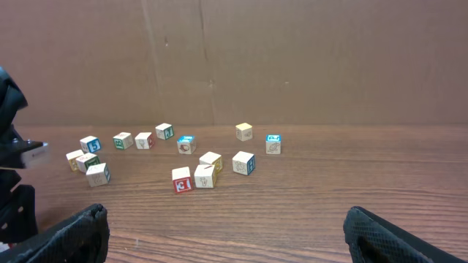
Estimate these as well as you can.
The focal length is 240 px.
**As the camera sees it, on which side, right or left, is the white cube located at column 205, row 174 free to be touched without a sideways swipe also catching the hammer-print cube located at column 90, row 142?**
right

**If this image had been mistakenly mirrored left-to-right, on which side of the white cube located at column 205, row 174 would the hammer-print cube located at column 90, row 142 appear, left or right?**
right

